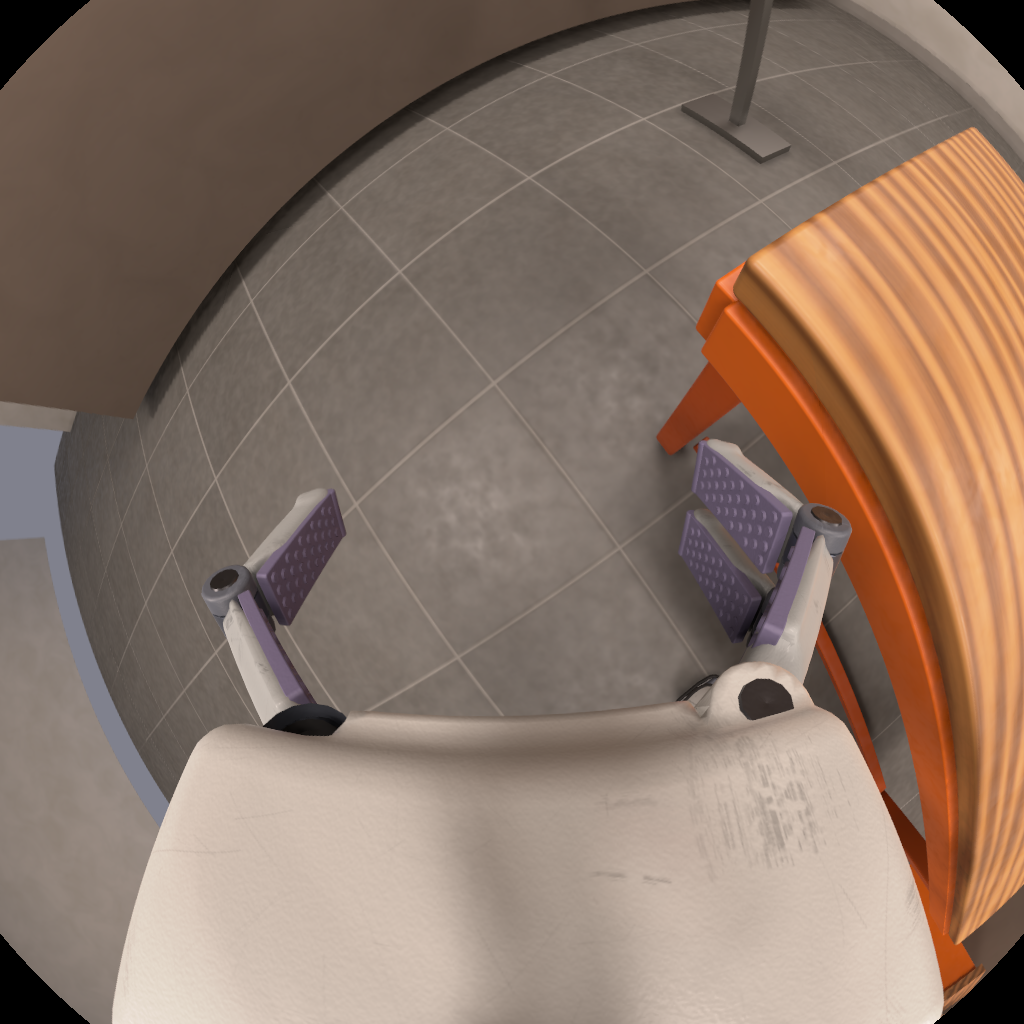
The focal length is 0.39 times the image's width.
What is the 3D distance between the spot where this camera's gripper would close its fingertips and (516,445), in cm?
102.5

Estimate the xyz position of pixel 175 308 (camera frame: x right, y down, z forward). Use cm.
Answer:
(-158.5, -95.8, 123.3)

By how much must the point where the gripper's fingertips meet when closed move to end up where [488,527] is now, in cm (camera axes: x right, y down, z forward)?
(-6.9, 4.8, 103.1)

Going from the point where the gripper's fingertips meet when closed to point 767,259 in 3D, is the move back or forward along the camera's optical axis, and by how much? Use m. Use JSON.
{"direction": "forward", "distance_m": 0.089}

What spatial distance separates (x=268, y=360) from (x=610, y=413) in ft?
4.511

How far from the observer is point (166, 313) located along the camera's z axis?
1.212m

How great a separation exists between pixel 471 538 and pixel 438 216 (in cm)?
118.7

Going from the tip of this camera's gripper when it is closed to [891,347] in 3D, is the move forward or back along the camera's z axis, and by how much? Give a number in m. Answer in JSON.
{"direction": "forward", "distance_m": 0.065}

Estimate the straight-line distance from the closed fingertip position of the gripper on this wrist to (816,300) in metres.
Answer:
0.292

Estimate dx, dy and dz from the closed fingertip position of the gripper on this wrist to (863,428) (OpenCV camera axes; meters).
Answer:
(0.274, -0.063, 0.092)

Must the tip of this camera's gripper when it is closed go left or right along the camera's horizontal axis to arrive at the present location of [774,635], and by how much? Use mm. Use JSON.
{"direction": "right", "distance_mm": 39}

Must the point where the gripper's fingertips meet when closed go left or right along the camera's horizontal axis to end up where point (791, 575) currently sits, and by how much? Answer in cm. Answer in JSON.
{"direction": "right", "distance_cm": 4.9}

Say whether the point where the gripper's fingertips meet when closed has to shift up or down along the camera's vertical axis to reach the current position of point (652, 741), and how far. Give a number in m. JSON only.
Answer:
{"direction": "down", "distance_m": 0.027}

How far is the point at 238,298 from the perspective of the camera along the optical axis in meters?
1.443

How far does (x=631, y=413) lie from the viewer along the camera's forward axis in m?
1.059

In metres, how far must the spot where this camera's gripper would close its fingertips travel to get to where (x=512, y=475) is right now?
1.017

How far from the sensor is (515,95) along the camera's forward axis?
43.43 inches

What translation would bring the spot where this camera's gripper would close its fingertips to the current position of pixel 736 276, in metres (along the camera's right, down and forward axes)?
(0.203, -0.211, 0.149)

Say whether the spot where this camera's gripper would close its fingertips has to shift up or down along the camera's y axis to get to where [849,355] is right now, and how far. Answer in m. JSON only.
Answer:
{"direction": "up", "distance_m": 0.115}

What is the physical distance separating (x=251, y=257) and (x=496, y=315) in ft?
4.826
